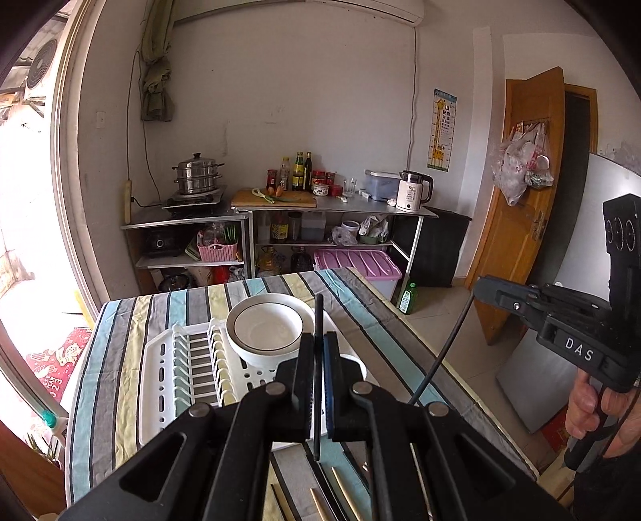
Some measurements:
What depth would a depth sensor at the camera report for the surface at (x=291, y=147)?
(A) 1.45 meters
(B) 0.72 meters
(A)
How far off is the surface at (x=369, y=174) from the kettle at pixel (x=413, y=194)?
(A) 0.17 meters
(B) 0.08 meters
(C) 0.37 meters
(C)
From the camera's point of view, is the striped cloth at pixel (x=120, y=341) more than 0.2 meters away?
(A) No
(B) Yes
(B)
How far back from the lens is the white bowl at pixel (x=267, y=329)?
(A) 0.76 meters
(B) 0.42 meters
(B)
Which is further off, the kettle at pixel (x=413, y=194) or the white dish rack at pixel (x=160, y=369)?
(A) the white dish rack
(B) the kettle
(B)
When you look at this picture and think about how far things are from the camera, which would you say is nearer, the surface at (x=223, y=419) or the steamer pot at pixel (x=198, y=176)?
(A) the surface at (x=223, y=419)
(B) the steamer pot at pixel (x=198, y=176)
(A)
